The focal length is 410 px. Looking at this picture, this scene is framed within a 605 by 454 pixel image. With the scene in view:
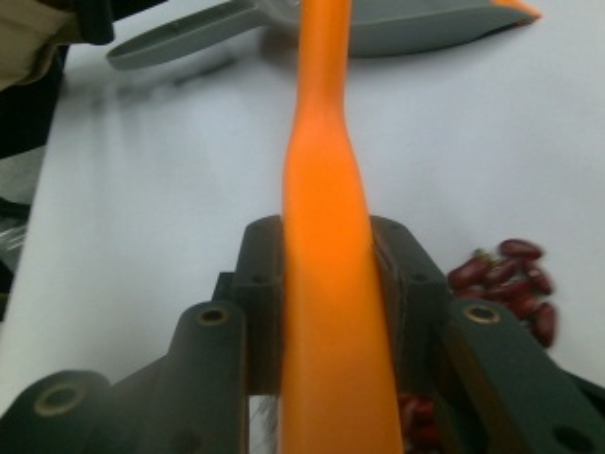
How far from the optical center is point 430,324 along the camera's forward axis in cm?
7.5

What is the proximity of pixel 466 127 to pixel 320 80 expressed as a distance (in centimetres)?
13.1

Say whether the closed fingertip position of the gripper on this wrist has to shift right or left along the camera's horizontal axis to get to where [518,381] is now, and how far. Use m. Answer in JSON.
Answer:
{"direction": "right", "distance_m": 0.024}

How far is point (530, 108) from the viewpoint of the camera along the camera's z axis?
7.87 inches

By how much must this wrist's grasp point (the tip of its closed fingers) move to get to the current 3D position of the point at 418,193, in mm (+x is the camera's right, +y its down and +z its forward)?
(47, -21, 70)

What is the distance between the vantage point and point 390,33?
23.5 cm

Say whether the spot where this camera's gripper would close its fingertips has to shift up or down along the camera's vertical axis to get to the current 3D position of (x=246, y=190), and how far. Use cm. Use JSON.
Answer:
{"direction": "up", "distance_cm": 2.5}

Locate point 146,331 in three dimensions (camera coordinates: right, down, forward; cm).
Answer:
(-6.6, 4.4, 17.0)

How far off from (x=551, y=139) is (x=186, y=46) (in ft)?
0.717

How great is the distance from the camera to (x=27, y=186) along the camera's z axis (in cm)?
138.0

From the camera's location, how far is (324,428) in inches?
2.66

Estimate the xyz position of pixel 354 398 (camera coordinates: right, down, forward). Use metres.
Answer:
(0.009, 0.029, 0.070)

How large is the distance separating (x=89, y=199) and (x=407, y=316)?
22.0cm

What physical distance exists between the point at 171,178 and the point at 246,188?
0.051 meters

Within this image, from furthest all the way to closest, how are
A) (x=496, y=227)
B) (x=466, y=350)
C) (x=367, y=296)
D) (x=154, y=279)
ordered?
(x=154, y=279), (x=496, y=227), (x=367, y=296), (x=466, y=350)

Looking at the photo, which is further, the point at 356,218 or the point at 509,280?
the point at 509,280

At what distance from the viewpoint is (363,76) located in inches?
9.81

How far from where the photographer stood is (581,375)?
0.125m

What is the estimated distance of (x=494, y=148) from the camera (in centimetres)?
18.9

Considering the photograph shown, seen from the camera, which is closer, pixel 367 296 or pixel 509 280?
pixel 367 296

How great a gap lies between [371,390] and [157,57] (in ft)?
0.861

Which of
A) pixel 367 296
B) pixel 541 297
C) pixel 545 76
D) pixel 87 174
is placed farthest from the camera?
pixel 87 174

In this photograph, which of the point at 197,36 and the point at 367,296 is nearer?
the point at 367,296

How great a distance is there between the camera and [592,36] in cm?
22.2

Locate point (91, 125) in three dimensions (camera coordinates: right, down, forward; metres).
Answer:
(-0.153, -0.073, 0.291)

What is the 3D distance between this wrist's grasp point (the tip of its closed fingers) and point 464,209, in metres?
0.087

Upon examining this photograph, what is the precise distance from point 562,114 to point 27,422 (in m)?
0.224
